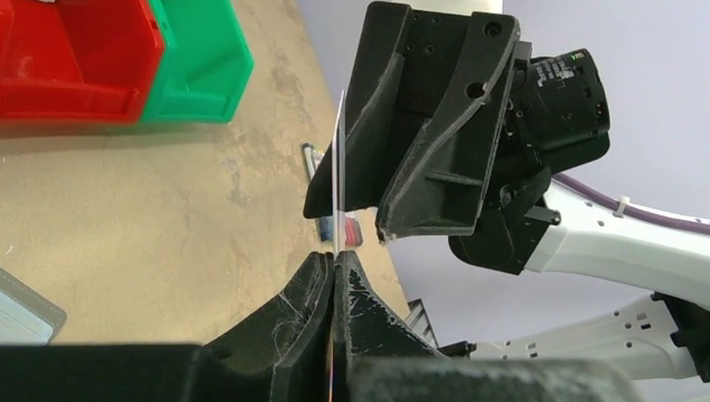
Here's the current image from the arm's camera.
Input: The point at (43,138) to the point at (11,141), how far?
A. 22 mm
B. 37 mm
Output: A
Input: How far is the point at (43,138) from where the picture was taken?
A. 84 mm
B. 327 mm
C. 208 mm
D. 132 mm
Output: B
Input: Report the depth value at the point at (104,337).
A. 667 mm
B. 321 mm
Output: B
Input: Which is nearer in depth, the point at (399,89) or the point at (191,173)?
A. the point at (191,173)
B. the point at (399,89)
Output: B
